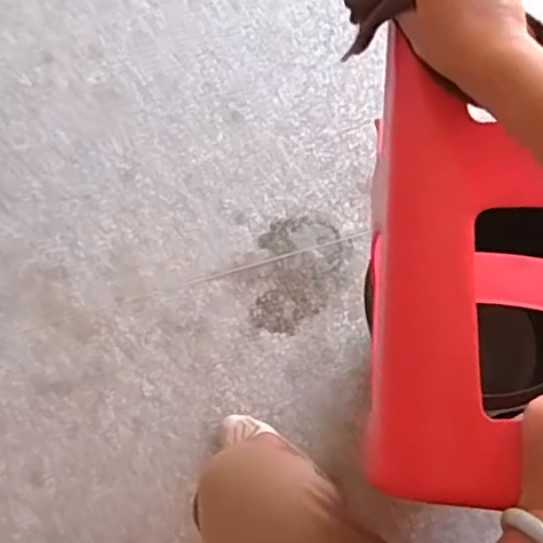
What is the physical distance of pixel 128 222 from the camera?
130.6 centimetres

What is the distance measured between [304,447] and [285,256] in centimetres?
36.1

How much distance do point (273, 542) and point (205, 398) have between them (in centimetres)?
59.9

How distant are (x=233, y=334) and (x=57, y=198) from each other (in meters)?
0.450

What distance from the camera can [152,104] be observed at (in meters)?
1.397

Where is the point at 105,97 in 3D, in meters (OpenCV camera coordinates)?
(-0.322, -0.343, 1.422)

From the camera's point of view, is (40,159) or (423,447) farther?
(40,159)

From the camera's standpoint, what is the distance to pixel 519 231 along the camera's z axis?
870 millimetres

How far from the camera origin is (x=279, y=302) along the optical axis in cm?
120.3

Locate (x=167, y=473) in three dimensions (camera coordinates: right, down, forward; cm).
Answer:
(-17.1, 35.0, 112.5)

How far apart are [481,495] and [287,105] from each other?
1.042 meters

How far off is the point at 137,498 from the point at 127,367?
22.8 cm

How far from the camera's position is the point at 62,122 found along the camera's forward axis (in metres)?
1.407

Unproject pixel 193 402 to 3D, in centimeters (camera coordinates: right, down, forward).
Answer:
(-12.9, 23.4, 115.4)

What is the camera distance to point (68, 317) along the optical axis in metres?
1.251

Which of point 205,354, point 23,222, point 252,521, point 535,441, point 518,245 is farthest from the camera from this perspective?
point 23,222

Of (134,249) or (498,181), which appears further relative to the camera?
(134,249)

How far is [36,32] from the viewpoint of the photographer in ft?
4.873

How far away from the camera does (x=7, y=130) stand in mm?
1409

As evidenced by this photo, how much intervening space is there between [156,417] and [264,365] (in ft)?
0.677

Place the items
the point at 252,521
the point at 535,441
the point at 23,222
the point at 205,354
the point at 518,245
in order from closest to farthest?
the point at 535,441 → the point at 252,521 → the point at 518,245 → the point at 205,354 → the point at 23,222

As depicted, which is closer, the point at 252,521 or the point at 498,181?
the point at 498,181

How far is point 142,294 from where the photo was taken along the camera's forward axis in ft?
4.100
